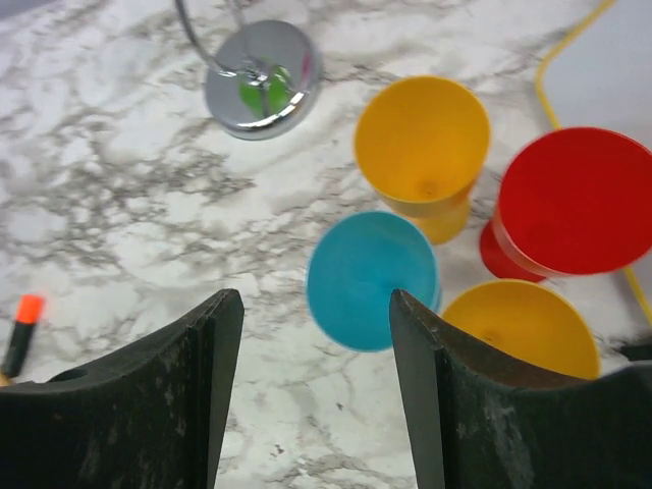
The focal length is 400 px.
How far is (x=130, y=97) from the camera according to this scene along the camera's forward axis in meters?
0.543

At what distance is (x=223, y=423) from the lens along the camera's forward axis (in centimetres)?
12.1

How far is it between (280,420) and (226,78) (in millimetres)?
392

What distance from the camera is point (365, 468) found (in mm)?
379

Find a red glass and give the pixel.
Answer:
(576, 199)

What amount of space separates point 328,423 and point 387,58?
39.3 cm

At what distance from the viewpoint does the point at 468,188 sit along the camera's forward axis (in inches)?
9.55

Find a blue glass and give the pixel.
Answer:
(371, 280)

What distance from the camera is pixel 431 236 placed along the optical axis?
1.283ft

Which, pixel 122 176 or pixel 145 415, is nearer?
pixel 145 415

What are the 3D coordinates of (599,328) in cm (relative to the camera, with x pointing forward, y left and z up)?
(34.2, -23.4, -7.0)

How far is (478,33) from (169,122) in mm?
383

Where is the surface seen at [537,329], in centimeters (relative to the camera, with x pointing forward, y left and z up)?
(23.8, -12.5, -4.9)

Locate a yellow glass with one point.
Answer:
(421, 137)

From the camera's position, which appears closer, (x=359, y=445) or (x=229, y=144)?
(x=359, y=445)

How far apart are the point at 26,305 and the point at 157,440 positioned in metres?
0.571

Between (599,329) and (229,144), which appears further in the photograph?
(229,144)

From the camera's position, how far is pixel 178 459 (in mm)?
87

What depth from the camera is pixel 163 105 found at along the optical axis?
0.524 metres

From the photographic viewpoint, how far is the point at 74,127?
0.565m
